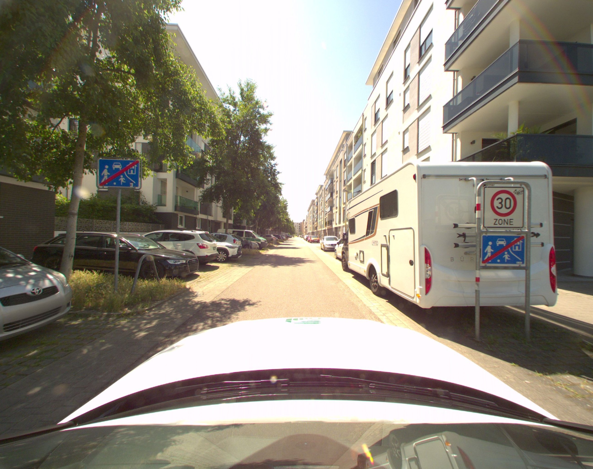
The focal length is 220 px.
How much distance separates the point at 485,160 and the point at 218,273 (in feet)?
27.8

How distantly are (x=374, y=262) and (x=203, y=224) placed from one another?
24.0m

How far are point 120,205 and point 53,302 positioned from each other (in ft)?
54.5

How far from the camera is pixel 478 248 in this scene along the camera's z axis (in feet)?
10.5

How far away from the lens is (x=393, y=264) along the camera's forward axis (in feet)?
14.6

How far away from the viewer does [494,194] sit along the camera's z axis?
125 inches

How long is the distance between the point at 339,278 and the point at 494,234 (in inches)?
197

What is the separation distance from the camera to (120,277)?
230 inches

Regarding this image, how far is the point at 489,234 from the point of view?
3.21m

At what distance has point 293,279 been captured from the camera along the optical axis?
24.6 feet

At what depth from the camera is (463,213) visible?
3600mm

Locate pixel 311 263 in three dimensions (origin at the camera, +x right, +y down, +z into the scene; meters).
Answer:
(0.55, 1.59, 11.64)

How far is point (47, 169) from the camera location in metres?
6.55

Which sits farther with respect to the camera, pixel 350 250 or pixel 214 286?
pixel 350 250

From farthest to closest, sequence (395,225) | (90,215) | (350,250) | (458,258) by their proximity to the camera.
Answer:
(90,215) → (350,250) → (395,225) → (458,258)

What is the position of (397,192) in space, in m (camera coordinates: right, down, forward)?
(1.86, -0.77, 4.28)

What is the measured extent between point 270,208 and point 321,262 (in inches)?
724

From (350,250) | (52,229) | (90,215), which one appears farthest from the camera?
(90,215)

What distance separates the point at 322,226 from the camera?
64.4 m

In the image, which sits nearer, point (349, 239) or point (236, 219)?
point (349, 239)

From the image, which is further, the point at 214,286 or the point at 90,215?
the point at 90,215

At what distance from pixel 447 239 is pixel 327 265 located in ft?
25.2

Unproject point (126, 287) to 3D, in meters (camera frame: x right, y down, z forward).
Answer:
(-4.18, 1.28, 5.32)
